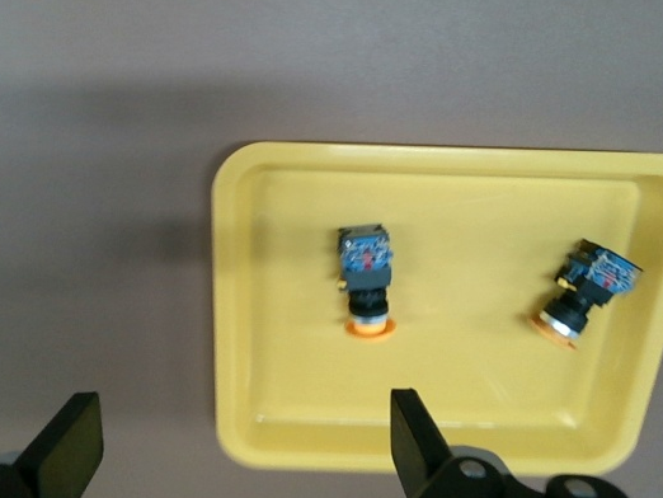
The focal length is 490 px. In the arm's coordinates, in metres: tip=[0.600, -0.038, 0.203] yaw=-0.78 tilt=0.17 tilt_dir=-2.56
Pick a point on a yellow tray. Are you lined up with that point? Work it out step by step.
Yellow tray: at (483, 224)
Spot straight below the gripper: (270, 221)
Offset right in the image ≈ 0.158 m
Offset up in the image ≈ -0.003 m
Image right, in the arm's axes = (cos(yaw), sin(yaw)) = (cos(-0.78), sin(-0.78)) = (0.711, -0.703)
Image up, in the arm's axes = (-sin(yaw), cos(yaw)) = (0.703, 0.711)
Move = offset right × image right + offset up × image up = 0.158 × (0.711, -0.703) + (-0.003) × (0.703, 0.711) = (0.110, -0.113) m
Target = tip + move = (0.600, -0.038) + (0.110, -0.113) = (0.710, -0.151) m
Length of the move = √(0.110² + (-0.113)²) = 0.158 m
Lined up (within 0.02 m)? 0.158 ≥ 0.02, so no
